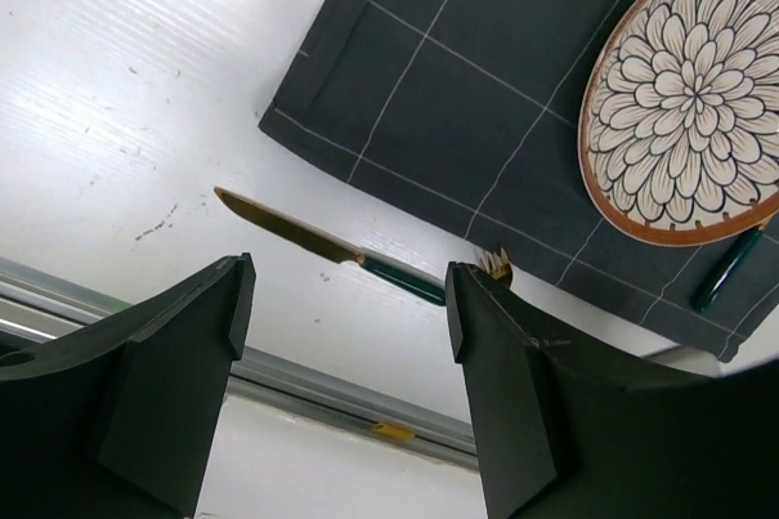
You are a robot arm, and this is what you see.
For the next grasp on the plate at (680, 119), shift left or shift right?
right
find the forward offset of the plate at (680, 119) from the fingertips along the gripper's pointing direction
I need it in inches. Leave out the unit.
7.7
